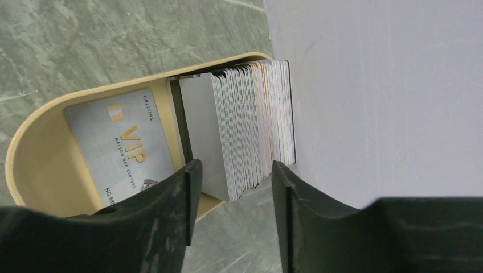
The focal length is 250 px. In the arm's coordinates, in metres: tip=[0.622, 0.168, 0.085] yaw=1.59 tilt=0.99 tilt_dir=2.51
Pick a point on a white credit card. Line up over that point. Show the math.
White credit card: at (114, 122)
Where the gripper would land: (224, 162)
Error right in the image ≈ -0.048 m
Error up in the image ≈ 0.025 m
Image right, in the arm's axes = (cos(yaw), sin(yaw)) = (cos(1.59), sin(1.59)) = (-0.019, 1.000)
Image up, in the arm's axes = (-sin(yaw), cos(yaw)) = (-1.000, -0.019)
Move = error right × image right + error up × image up = -0.048 × (-0.019, 1.000) + 0.025 × (-1.000, -0.019) = (-0.024, -0.048) m
Goal = tip + move = (0.622, 0.168) + (-0.024, -0.048) = (0.598, 0.120) m
Length of the move = √((-0.024)² + (-0.048)²) = 0.054 m
Lined up before moving (within 0.02 m)? 0.054 ≥ 0.02, so no
